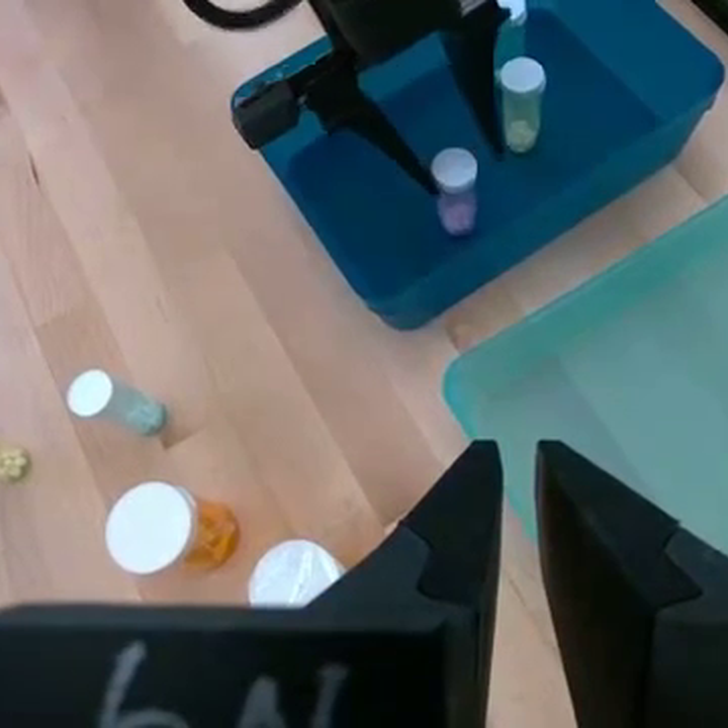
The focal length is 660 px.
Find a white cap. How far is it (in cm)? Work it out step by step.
Pixel: (152, 512)
Edges: (150, 482), (150, 573)
Size in pixels = 573 - 482 = 91 px
Physical size ≈ 4.4 cm
Distance = focal length · physical size / size in pixels = 660 · 4.4 / 91 = 31.9 cm
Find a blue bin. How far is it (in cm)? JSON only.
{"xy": [633, 73], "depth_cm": 44.9}
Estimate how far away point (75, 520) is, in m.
0.388
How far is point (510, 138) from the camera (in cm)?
43.9
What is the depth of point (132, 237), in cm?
45.8
